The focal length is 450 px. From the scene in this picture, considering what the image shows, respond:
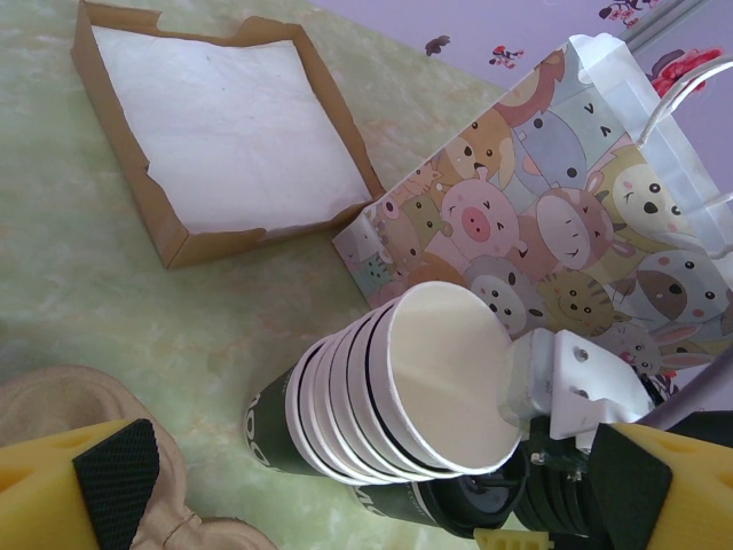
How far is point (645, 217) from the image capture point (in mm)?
247

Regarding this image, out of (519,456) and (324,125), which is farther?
(324,125)

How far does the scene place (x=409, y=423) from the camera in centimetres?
17.6

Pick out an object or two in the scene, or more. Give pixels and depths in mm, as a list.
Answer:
- napkin box [229, 126]: 393 mm

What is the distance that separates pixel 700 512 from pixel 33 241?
0.362m

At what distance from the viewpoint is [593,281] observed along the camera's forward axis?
281 mm

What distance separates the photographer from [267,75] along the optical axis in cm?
44.7

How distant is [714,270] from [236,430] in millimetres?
317

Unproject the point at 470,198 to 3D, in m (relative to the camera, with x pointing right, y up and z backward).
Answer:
(0.072, 0.053, -0.314)

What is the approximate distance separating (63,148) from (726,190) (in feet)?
2.789

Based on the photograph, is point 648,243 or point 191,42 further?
point 191,42

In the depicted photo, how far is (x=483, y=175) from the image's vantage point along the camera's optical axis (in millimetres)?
300

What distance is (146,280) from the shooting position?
0.331m

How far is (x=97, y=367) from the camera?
29.1 cm

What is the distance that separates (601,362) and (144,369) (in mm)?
280

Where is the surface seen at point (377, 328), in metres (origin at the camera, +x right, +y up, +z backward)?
(0.005, -0.024, -0.199)

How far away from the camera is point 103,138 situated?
353 millimetres

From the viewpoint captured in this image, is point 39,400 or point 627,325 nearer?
point 39,400
